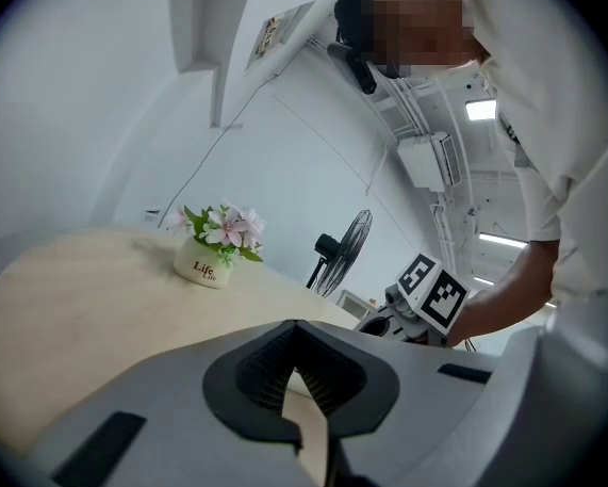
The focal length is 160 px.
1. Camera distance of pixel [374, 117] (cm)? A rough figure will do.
That's 188 centimetres.
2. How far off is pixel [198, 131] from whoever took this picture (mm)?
Around 832 millimetres.
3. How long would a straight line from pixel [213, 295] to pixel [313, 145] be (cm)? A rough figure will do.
It's about 176 centimetres.
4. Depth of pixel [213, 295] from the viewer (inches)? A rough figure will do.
11 inches or so.
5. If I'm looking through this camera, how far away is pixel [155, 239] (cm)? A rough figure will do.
It's about 35 centimetres away.
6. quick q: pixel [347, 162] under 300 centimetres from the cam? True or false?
True.
